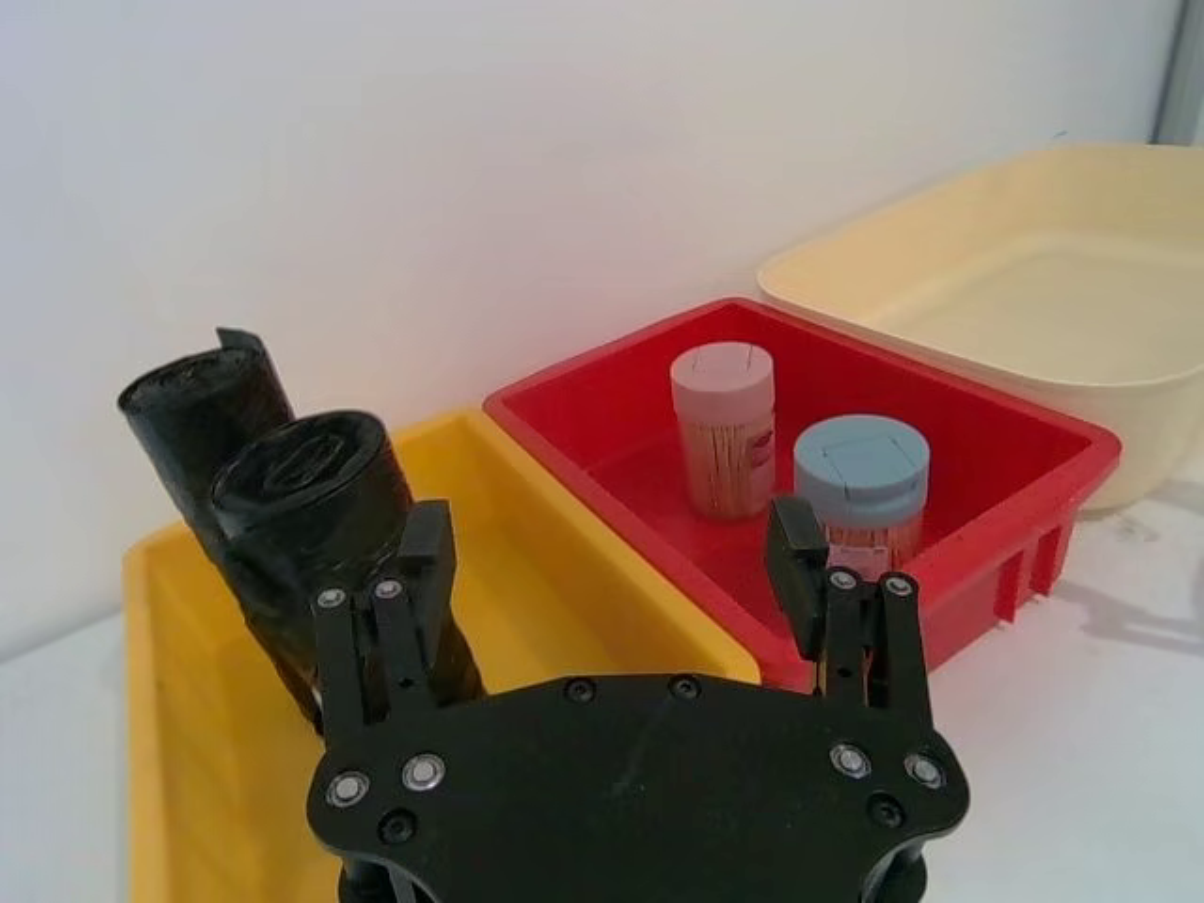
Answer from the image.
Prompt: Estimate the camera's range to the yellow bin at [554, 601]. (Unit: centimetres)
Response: I'd say 38 centimetres.

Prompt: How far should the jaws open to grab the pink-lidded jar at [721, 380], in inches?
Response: Best guess: 2 inches.

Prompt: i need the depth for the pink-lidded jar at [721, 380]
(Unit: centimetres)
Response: Close to 37 centimetres.

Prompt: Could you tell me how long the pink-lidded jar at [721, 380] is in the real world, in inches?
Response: About 4 inches, I think.

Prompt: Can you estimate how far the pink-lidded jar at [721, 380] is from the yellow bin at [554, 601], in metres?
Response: Estimated: 0.14 metres.

